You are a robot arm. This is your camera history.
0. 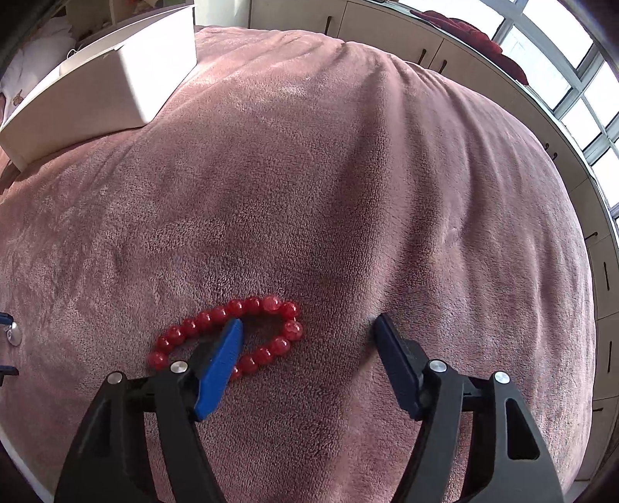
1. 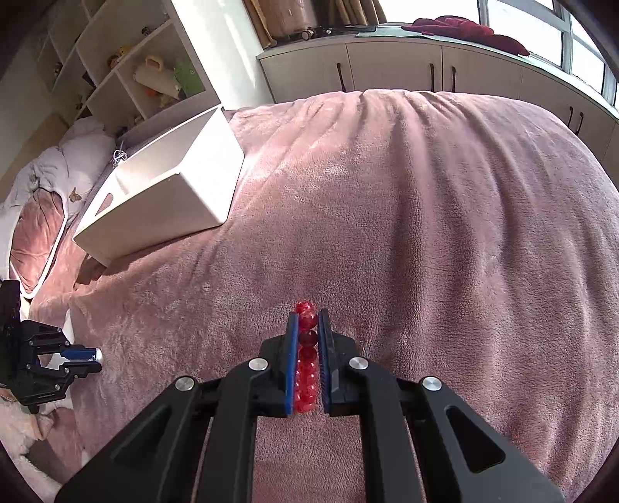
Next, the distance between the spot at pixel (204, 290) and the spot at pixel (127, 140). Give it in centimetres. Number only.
106.0

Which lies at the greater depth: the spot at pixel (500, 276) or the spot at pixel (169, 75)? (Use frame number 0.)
spot at pixel (169, 75)

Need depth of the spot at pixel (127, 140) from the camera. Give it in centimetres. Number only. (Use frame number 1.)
75.8

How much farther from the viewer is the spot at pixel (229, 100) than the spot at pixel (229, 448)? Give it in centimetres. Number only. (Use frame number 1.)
59.6

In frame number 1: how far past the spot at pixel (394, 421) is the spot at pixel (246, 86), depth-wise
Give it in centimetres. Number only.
65.6

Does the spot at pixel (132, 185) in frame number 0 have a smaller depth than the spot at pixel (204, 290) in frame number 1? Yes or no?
yes

